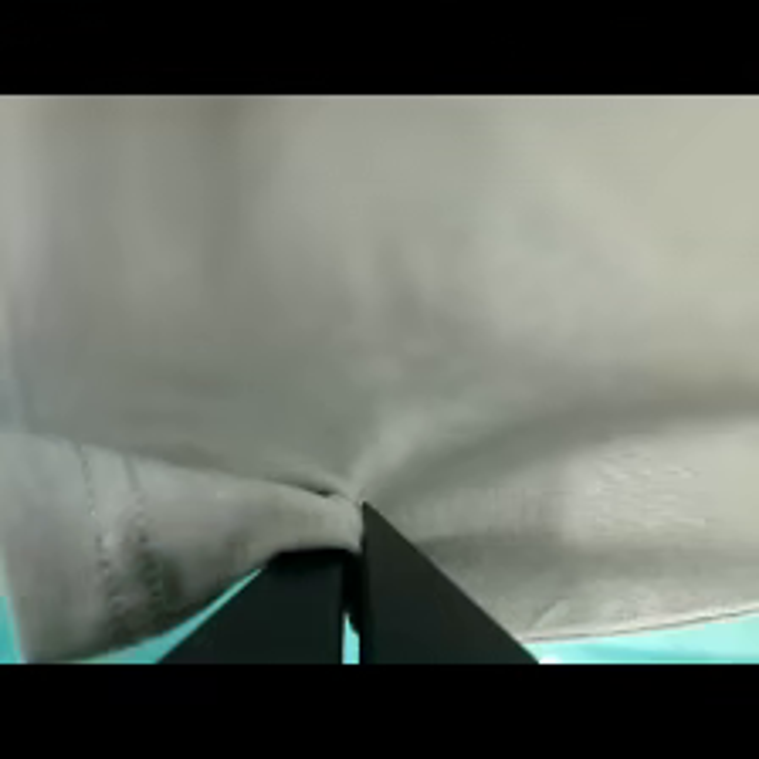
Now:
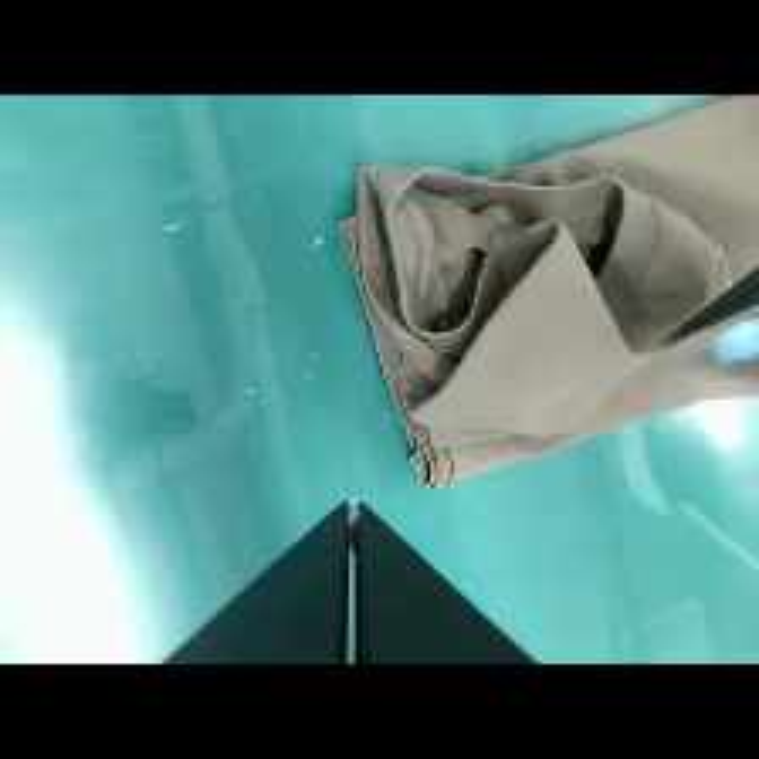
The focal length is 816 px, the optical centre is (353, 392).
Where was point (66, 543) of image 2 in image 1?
out of view
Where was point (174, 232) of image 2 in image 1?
out of view
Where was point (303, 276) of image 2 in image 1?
out of view
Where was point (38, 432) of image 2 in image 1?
out of view
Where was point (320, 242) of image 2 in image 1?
out of view
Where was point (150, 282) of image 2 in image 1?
out of view
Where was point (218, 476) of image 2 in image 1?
out of view
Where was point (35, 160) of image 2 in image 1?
out of view
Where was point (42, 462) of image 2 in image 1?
out of view
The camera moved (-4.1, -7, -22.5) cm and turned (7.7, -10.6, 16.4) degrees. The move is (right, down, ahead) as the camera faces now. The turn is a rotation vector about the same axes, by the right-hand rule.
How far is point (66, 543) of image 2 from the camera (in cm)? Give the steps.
In image 1: out of view, so can't triangulate
Estimated depth ≈ 41.3 cm
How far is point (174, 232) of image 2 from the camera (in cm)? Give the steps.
In image 1: out of view, so can't triangulate
Estimated depth ≈ 41.9 cm
